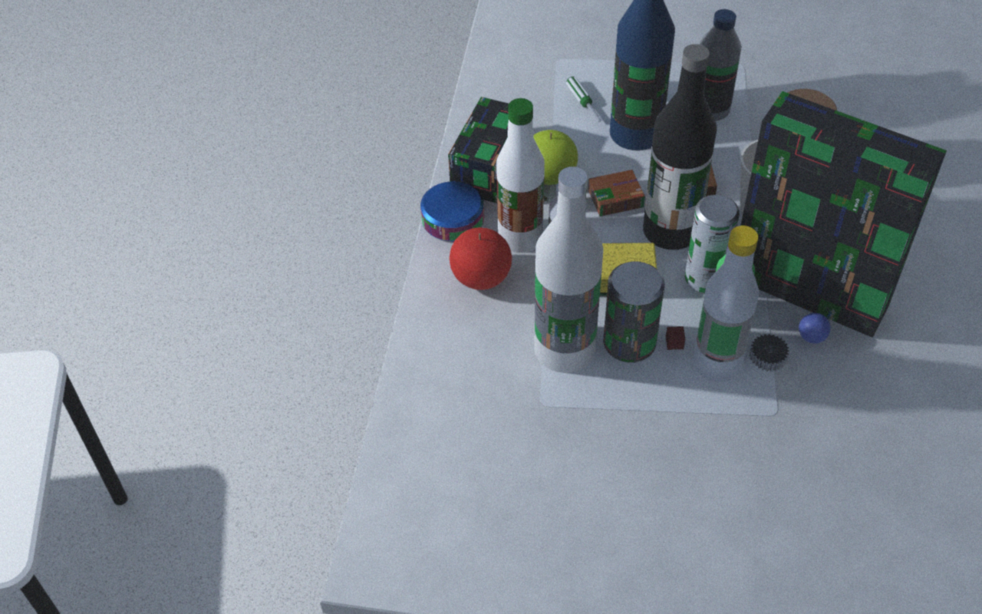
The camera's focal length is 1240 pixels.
What's the camera depth reading for the box @ (x=835, y=209)?
Answer:
~5 ft.
The screwdriver @ (x=581, y=95) vs the cube @ (x=675, y=338): how much deeper into the scene is the first?
Answer:
~1 ft.
Is the point at (x=710, y=105) farther from the camera than the point at (x=761, y=368), or is it the other way around?
Answer:
The point at (x=710, y=105).
Which object has the greater depth, the point at (x=232, y=33) or the bottle @ (x=680, y=156)?
Answer:
The point at (x=232, y=33).
The point at (x=749, y=170) — depth?
Answer:
~5 ft.
Along the viewing direction, how far away is the point at (x=644, y=353)?
Answer:
~5 ft.
What's the depth of the point at (x=540, y=116) in this frame?
Answer:
~6 ft.
does the point at (x=541, y=275) exceed 3.1 ft in distance from the camera
(yes/no)
Answer:
Yes.
